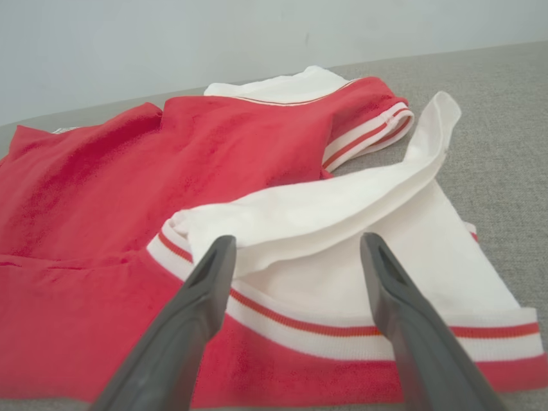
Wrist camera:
Input: Find the distance between the spot at pixel [243, 347] and the camera. Spell it out.
Output: One hundred twenty-two millimetres
Input: In this picture, how far from the camera is the spot at pixel [538, 295]? Spell it out.
Output: One hundred sixteen millimetres
Input: How much more depth does the spot at pixel [65, 309] have than the spot at pixel [253, 359]? Spell it out.
Output: Forty-three millimetres
Input: Please tell me the depth of the spot at pixel [173, 244] as seen from the camera. Spell it out.
Output: One hundred forty-seven millimetres
